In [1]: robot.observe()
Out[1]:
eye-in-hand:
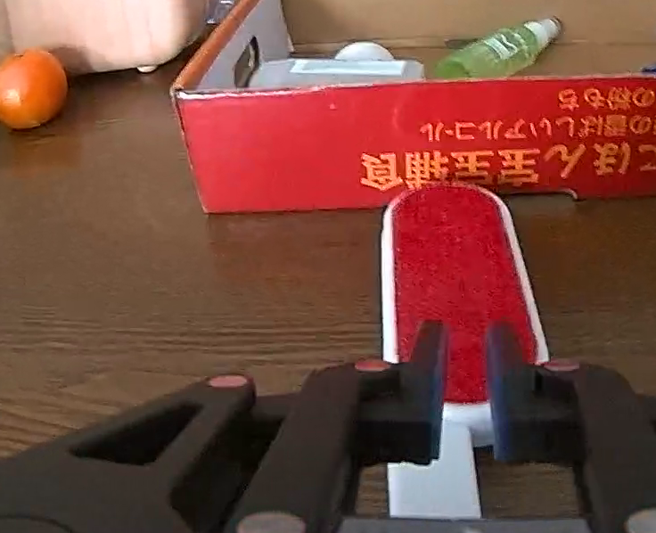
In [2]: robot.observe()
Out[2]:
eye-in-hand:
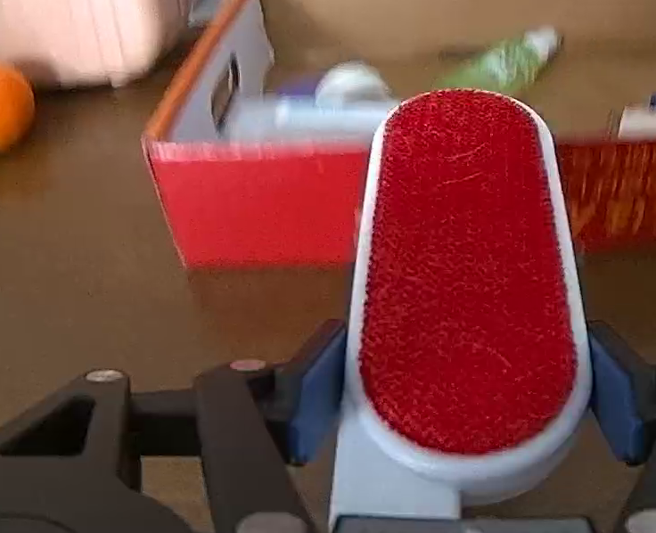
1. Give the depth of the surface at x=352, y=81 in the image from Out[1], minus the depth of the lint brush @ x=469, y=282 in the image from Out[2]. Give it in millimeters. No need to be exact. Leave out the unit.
164
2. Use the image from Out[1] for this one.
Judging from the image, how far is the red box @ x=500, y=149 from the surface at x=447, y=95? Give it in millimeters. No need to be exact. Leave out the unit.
38
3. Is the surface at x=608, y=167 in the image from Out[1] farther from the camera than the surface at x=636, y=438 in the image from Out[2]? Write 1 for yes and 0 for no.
1
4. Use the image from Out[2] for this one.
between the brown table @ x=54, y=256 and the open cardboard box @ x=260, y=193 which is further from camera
brown table
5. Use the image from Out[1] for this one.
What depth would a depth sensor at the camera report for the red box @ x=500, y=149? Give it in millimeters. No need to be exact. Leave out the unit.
298
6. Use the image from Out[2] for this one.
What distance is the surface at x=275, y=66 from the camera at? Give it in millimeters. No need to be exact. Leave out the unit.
473
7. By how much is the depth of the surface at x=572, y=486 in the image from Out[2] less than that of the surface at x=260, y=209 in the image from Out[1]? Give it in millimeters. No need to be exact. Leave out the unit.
127
